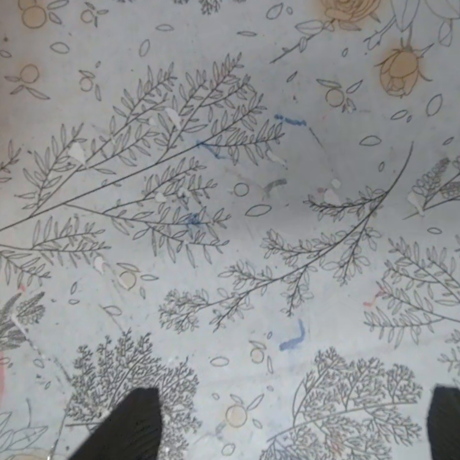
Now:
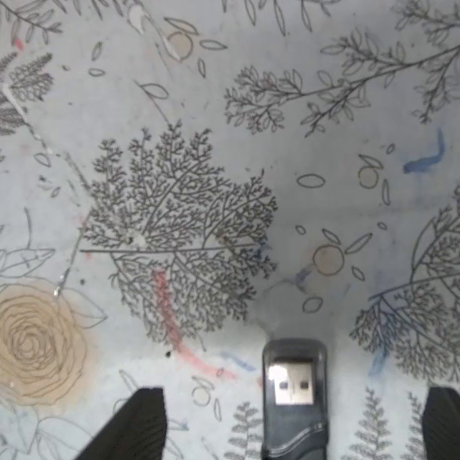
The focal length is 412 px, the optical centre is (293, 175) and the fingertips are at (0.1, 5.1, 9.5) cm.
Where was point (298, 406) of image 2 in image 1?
out of view
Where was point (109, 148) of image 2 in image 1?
[83, 351]
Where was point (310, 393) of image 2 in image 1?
out of view
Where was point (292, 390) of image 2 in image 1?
out of view
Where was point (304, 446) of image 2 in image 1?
out of view
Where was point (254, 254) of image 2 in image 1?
[185, 417]
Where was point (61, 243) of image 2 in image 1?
[52, 421]
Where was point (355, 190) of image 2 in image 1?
[249, 365]
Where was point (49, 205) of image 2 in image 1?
[43, 394]
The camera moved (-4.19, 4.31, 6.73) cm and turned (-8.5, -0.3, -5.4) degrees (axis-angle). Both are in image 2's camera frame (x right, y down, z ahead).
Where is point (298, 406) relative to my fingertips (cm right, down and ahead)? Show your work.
In image 1: out of view, so can't triangulate
Estimated depth ≈ 12.0 cm
Right of the camera ≈ 0.1 cm
Down from the camera ≈ 6.3 cm
Offset = (right, down, depth) - fingertips = (0.1, 6.3, 12.0) - (0.1, 5.1, 9.5) = (0.0, 1.2, 2.5) cm
Between the fingers? no
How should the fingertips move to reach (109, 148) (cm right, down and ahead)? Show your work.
In image 1: (83, 351)
Lens distortion: small, but non-square pixels can throw off triangulation
Estimated depth ≈ 12.2 cm
Right of the camera = (x - centre x) · depth / focal length = (109 - 293) · 12.2 / 412 = -5.4 cm
Down from the camera = (y - centre y) · depth / focal length = (148 - 175) · 12.2 / 412 = -0.8 cm
Offset = (right, down, depth) - fingertips = (-5.4, -0.8, 12.2) - (0.1, 5.1, 9.5) = (-5.5, -5.9, 2.7) cm
Between the fingers? no
